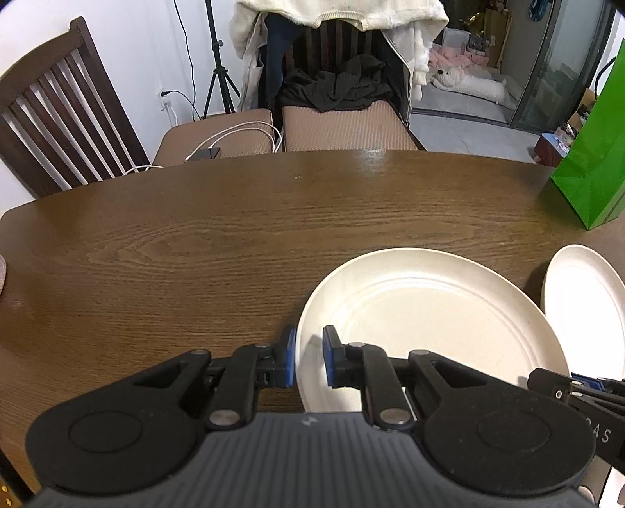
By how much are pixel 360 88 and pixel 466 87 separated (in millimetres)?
1864

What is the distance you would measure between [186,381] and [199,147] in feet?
2.805

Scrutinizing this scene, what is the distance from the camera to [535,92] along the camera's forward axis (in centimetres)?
153.8

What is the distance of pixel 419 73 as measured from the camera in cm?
86.4

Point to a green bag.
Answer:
(597, 164)

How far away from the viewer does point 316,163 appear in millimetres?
326

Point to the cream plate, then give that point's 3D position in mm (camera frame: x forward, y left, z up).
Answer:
[429,320], at (204, -90, -45)

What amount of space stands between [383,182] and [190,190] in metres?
0.217

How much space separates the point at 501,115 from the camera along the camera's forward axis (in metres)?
1.904

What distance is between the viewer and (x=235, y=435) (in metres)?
0.053

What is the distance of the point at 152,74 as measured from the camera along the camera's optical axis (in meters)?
0.929

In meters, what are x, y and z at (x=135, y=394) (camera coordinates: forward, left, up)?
(0.061, 0.046, -0.035)

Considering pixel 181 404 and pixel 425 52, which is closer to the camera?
pixel 181 404

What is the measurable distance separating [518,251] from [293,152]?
0.287m

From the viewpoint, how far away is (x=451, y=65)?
213.5 centimetres

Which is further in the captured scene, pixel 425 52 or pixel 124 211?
pixel 425 52

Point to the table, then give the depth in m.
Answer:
(234,242), 0.269 m

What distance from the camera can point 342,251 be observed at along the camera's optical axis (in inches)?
10.38

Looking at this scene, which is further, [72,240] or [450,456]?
[72,240]

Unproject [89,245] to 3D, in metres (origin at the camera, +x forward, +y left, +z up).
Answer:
(0.271, 0.260, 0.019)
